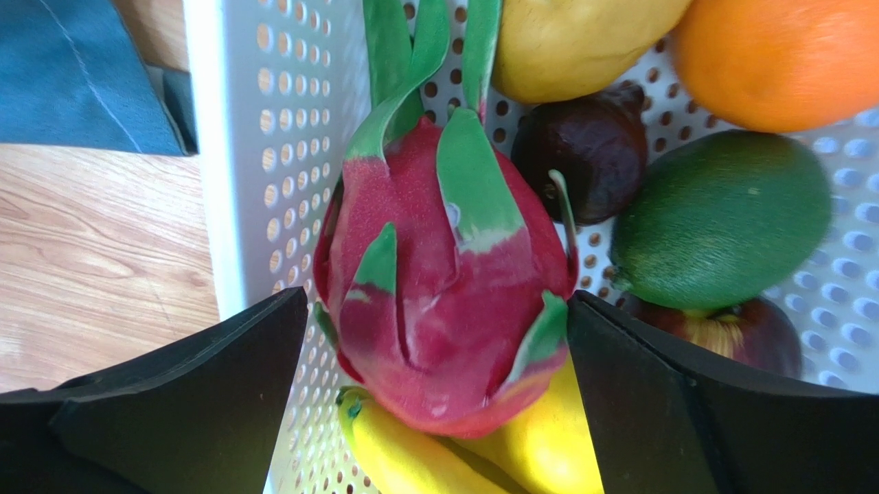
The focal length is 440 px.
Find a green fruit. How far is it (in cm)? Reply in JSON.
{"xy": [722, 225], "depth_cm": 15.4}
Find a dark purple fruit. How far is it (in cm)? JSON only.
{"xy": [581, 138], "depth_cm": 15.6}
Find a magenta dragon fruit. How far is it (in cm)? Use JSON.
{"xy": [447, 268], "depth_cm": 12.5}
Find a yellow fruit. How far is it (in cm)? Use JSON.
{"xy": [572, 42], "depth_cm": 13.7}
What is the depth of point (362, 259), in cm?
13.1
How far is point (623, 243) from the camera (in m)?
0.172
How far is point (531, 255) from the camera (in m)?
0.132
